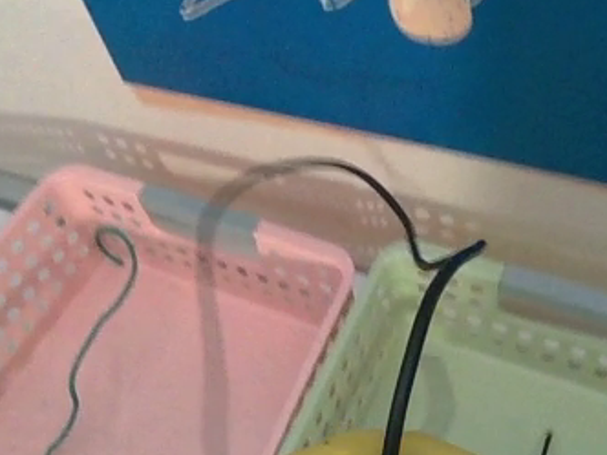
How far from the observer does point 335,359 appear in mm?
352

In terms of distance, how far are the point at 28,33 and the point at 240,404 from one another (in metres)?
0.248

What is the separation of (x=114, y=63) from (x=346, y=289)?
0.606 feet

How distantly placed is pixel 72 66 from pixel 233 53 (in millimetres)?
123

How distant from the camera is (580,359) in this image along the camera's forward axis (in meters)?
0.378

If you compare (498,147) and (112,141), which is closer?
(498,147)

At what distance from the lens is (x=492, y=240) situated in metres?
0.403

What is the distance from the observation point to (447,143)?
1.153 ft

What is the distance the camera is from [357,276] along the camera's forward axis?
1.534 ft

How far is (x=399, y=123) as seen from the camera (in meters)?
0.355

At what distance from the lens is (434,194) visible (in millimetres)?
390

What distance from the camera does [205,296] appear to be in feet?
1.567

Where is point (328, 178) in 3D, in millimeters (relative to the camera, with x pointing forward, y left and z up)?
(420, -15, 29)

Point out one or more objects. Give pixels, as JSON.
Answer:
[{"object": "curled black wire", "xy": [408, 357]}]

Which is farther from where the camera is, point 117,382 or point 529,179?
point 117,382

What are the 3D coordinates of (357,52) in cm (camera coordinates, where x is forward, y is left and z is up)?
(32.7, -2.5, 8.0)

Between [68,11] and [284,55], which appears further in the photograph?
[68,11]

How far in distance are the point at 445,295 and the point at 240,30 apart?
17.5 centimetres
